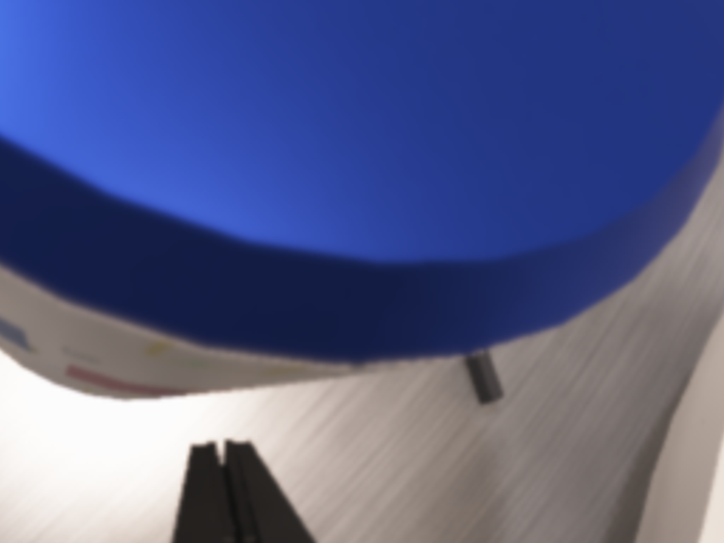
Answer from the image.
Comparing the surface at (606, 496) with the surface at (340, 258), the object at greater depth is the surface at (606, 496).
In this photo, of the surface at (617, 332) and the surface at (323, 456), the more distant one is the surface at (617, 332).
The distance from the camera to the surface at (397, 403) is 0.15 m.
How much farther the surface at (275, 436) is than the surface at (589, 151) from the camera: 0.10 m.
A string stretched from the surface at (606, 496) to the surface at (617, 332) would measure 0.04 m.
